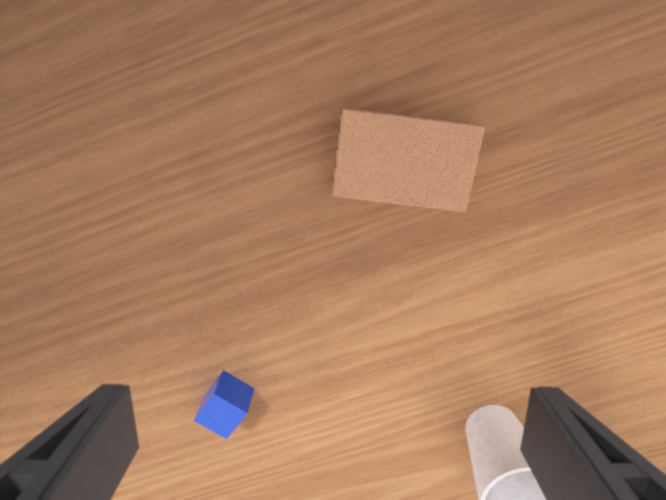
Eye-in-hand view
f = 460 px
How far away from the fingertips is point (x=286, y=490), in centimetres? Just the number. 41.7
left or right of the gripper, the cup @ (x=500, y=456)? right
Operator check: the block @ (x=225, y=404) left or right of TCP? left
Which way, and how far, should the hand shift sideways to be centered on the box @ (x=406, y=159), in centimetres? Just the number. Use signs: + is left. -5.2
